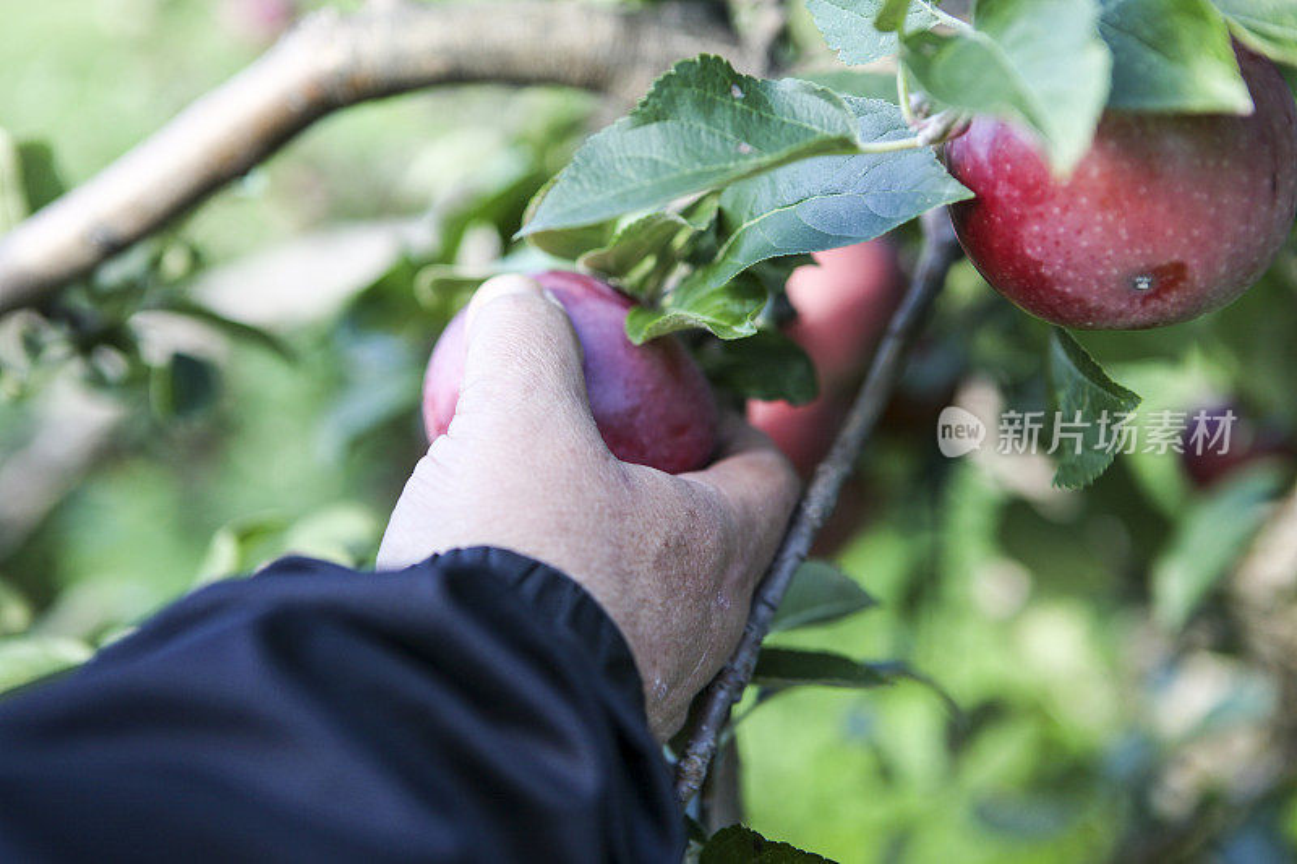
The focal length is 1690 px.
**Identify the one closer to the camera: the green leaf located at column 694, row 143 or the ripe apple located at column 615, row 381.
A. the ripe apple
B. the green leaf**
B. the green leaf

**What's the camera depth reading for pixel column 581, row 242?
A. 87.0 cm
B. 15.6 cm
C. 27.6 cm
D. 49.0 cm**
D. 49.0 cm

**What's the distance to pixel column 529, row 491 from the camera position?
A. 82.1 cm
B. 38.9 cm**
B. 38.9 cm

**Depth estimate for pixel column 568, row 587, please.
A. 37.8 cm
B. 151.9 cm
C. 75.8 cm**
A. 37.8 cm

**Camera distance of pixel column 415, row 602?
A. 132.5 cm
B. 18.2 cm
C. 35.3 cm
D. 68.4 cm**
C. 35.3 cm

